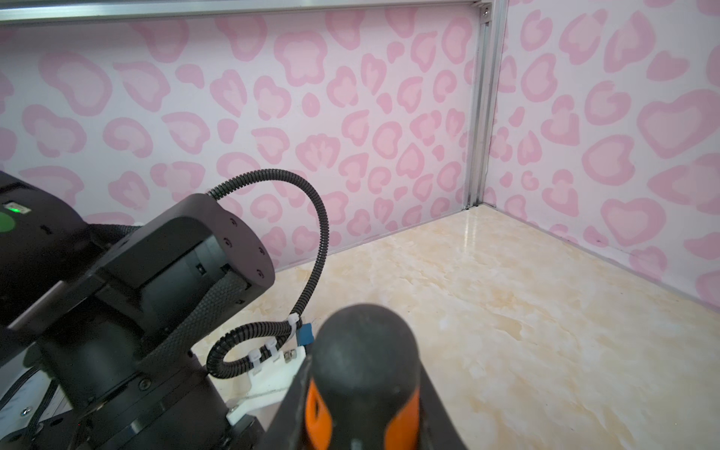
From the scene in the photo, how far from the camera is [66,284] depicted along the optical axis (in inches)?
5.26

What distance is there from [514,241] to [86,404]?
1.789 feet

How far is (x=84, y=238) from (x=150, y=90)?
0.324m

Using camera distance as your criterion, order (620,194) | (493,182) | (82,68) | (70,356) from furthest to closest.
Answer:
(493,182) → (620,194) → (82,68) → (70,356)

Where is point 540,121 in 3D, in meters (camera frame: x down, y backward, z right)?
(-0.184, -0.474, 0.343)

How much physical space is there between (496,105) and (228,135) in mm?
547

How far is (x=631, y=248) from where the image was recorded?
39.2 centimetres

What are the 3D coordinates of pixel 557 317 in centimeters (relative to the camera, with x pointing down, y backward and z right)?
(10.8, -32.0, 25.3)

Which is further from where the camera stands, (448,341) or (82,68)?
(82,68)

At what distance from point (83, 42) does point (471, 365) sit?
61.1 cm

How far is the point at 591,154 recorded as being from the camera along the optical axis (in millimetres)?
412

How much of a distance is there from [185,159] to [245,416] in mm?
401

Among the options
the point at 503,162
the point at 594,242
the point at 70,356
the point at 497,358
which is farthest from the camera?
the point at 503,162

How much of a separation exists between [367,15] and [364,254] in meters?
0.393

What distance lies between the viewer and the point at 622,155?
0.378 meters

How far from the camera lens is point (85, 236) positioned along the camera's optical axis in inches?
6.07

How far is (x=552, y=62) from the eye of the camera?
434 mm

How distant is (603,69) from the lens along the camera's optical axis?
0.376m

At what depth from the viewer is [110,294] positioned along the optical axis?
125 mm

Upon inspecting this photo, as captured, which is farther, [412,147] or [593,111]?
[412,147]

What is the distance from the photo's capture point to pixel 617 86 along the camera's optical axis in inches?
14.37

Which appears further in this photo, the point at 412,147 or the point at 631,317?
the point at 412,147

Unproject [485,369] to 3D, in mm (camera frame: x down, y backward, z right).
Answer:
(147, -276, 140)
